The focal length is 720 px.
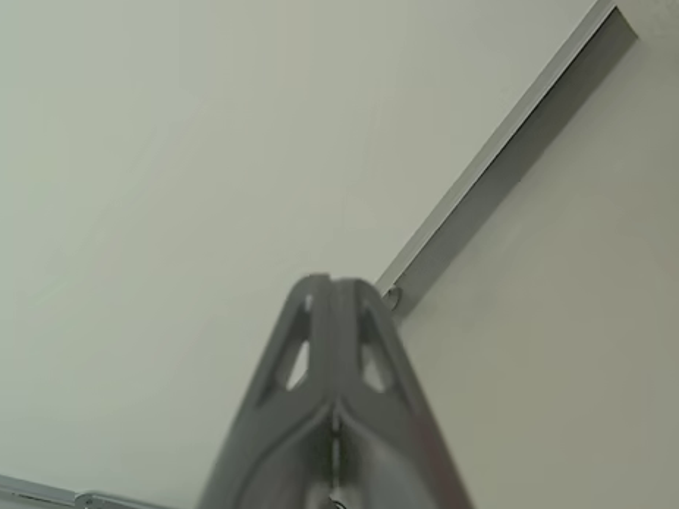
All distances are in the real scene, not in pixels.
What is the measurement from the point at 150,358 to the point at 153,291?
94 mm

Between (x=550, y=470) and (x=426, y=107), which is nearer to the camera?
(x=550, y=470)

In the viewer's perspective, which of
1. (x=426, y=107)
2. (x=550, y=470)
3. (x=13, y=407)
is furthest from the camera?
(x=13, y=407)

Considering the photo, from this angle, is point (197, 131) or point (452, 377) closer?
point (197, 131)

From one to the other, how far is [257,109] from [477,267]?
305mm

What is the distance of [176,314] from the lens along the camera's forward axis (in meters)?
0.78

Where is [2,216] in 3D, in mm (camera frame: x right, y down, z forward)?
(-320, -36, 667)

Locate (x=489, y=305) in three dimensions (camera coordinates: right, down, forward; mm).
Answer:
(158, 54, 765)

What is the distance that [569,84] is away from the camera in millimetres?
786

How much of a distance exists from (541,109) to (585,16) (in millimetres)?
142

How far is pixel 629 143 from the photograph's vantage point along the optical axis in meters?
0.68

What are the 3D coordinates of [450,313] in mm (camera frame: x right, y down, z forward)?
(125, 66, 811)

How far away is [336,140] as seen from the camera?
2.293 feet

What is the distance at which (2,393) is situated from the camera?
787 millimetres

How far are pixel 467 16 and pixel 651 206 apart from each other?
0.23 metres

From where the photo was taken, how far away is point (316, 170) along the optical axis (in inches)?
28.15

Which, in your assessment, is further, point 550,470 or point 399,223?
point 399,223

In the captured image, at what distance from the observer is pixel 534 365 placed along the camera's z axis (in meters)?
0.68

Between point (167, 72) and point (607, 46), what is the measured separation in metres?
0.45

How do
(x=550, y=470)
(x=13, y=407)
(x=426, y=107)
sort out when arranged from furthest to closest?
1. (x=13, y=407)
2. (x=426, y=107)
3. (x=550, y=470)

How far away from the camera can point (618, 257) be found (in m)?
0.65

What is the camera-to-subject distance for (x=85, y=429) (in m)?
0.84

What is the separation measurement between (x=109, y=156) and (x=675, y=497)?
545 mm
